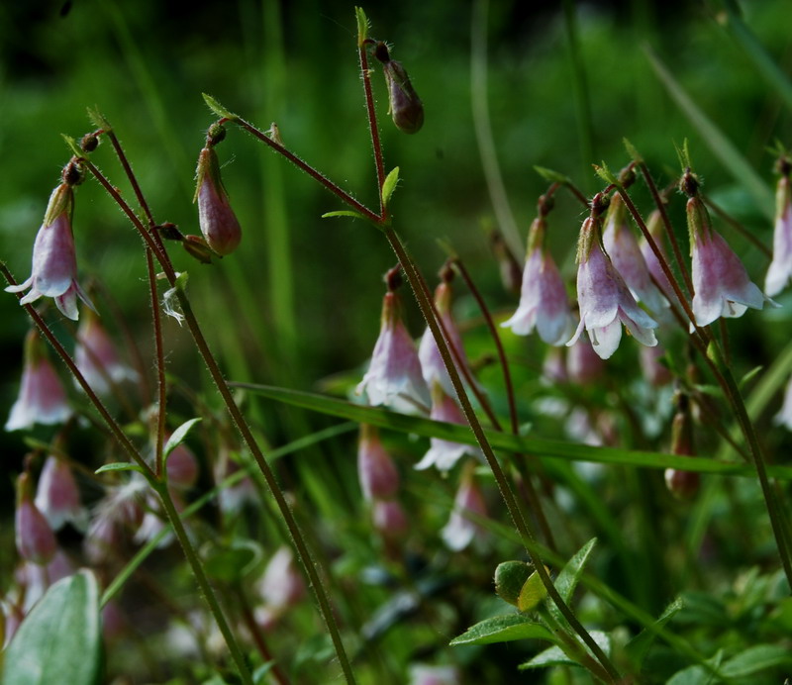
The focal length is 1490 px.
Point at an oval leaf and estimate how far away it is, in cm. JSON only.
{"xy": [503, 631], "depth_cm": 10.3}
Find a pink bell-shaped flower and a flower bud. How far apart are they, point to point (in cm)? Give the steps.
Pink bell-shaped flower: pixel (606, 296), depth ≈ 11.0 cm
Flower bud: pixel (215, 206), depth ≈ 11.1 cm
Gap in the image plane ≈ 3.0 cm
Depth gap = 11.1 − 11.0 = 0.1 cm
Straight-line distance = √(gap in the image plane² + depth gap²) = √(3.0² + 0.1²) = 3.0 cm
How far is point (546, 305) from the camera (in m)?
0.130
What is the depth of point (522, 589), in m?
0.107
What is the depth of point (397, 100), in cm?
11.2
